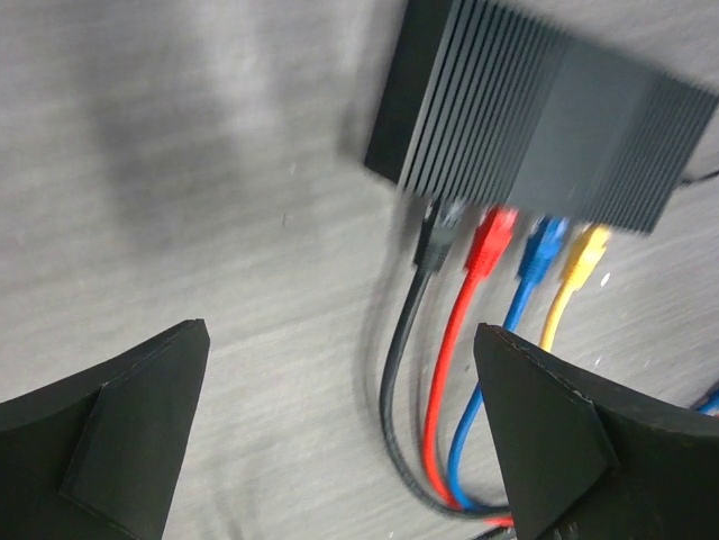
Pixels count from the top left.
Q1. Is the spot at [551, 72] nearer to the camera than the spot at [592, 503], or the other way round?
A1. the spot at [592, 503]

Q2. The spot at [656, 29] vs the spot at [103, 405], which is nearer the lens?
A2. the spot at [103, 405]

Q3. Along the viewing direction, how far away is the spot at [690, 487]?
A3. 57 millimetres

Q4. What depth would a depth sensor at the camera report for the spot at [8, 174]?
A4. 145 millimetres

